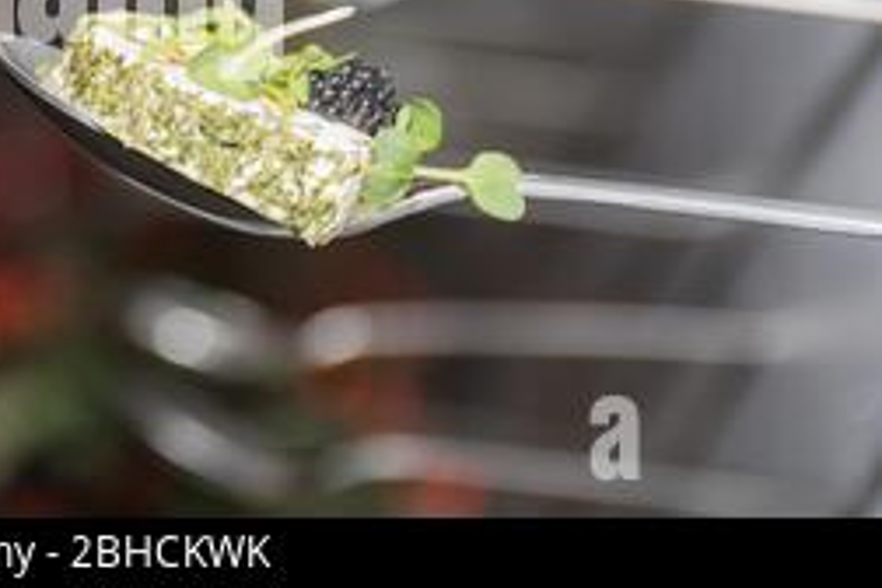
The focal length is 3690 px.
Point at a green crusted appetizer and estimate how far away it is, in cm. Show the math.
Location: (264, 117)
Edge pixels: (64, 50), (523, 204)
Span in pixels = sqrt((523 - 64)^2 + (204 - 50)^2) = 484 px
Actual span ≈ 6.6 cm
Distance = focal length * actual span / span in pixels = 3690 * 6.6 / 484 = 50.3 cm
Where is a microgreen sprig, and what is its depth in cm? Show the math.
Location: (411, 166)
Edge pixels: (372, 148), (523, 197)
Span in pixels = sqrt((523 - 372)^2 + (197 - 148)^2) = 159 px
Actual span ≈ 2.2 cm
Distance = focal length * actual span / span in pixels = 3690 * 2.2 / 159 = 51.1 cm
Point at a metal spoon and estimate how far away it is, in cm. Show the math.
Location: (456, 334)
Edge pixels: (120, 320), (841, 334)
Span in pixels = sqrt((841 - 120)^2 + (334 - 320)^2) = 721 px
Actual span ≈ 14.1 cm
Distance = focal length * actual span / span in pixels = 3690 * 14.1 / 721 = 72.2 cm
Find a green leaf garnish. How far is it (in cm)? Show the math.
Location: (264, 61)
Edge pixels: (194, 78), (351, 12)
Span in pixels = sqrt((351 - 194)^2 + (78 - 12)^2) = 170 px
Actual span ≈ 2.4 cm
Distance = focal length * actual span / span in pixels = 3690 * 2.4 / 170 = 52.1 cm
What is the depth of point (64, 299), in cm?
84.8
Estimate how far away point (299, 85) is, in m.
0.51
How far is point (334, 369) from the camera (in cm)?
72.5
